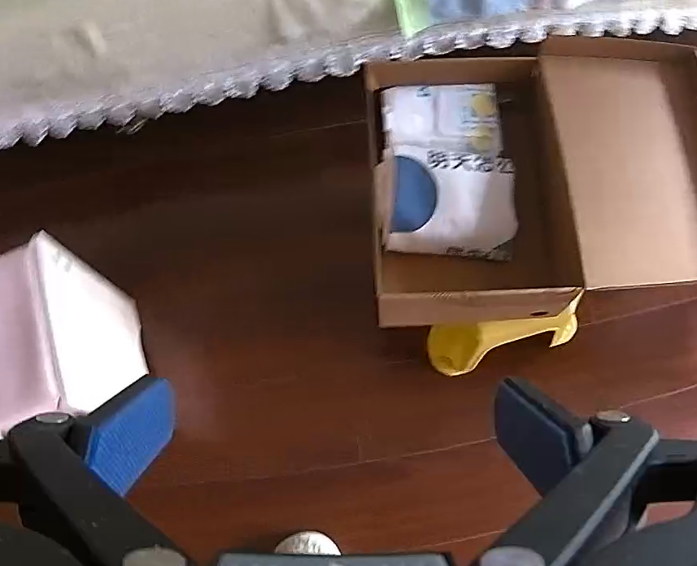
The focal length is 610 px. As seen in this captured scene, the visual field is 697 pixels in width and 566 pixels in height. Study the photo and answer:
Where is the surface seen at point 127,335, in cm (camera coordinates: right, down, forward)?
(-32.2, 7.9, 84.8)

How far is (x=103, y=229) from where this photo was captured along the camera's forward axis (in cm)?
98.1

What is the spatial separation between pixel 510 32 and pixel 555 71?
0.530 ft

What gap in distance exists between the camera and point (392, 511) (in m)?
0.820

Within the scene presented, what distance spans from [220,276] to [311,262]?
0.144 meters

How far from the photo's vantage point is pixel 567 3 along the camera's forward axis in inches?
30.49

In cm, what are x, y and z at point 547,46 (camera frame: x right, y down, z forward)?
(25.2, -29.4, 69.6)

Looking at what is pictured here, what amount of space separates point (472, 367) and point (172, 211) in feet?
1.778

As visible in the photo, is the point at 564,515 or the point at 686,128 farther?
the point at 686,128

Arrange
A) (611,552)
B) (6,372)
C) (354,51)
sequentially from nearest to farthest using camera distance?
1. (611,552)
2. (6,372)
3. (354,51)

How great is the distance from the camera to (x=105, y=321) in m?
0.771

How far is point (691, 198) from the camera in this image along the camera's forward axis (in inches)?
25.31

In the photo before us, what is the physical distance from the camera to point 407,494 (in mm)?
825

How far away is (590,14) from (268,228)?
1.986 feet

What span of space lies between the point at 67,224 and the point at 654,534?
1.074 meters

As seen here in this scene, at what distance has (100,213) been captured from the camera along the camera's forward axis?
989 mm

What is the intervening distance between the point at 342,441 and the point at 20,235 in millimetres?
675

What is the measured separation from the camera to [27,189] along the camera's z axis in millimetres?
1012

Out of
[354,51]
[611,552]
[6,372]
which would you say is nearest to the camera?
[611,552]

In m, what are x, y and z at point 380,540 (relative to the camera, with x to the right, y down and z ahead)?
(0.046, 0.364, 0.808)

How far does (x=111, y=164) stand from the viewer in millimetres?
1014

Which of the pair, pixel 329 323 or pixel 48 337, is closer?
pixel 48 337

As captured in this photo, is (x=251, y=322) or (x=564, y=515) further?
(x=251, y=322)
